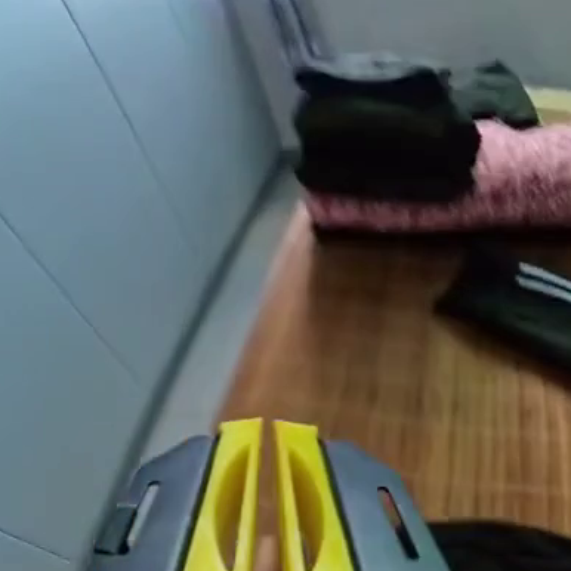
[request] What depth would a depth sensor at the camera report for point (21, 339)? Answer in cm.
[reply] Close to 100.5 centimetres.
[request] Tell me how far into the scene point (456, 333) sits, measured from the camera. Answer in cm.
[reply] That's 64.4 centimetres.
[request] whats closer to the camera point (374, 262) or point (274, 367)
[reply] Point (274, 367), it seems.
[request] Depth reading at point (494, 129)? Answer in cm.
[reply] Depth: 90.7 centimetres.
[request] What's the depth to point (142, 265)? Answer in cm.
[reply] Point (142, 265) sits about 153.5 centimetres away.
